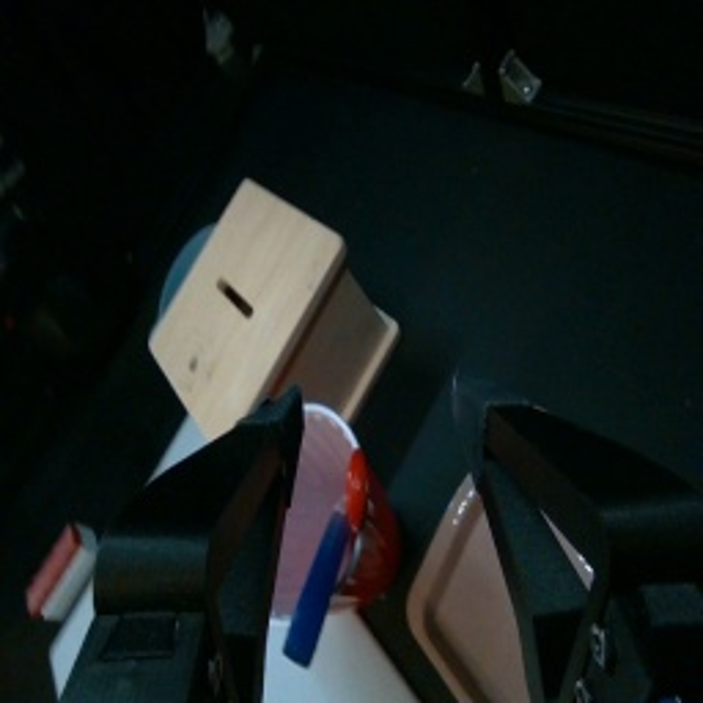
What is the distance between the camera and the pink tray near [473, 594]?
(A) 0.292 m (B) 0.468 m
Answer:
(A) 0.292 m
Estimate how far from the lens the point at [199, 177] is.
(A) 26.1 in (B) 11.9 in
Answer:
(A) 26.1 in
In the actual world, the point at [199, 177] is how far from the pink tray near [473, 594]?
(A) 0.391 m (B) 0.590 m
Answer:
(B) 0.590 m
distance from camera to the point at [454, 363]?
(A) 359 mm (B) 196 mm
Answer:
(A) 359 mm
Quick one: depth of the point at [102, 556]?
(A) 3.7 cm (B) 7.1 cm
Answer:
(B) 7.1 cm
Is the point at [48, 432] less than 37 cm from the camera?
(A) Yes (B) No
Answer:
(B) No
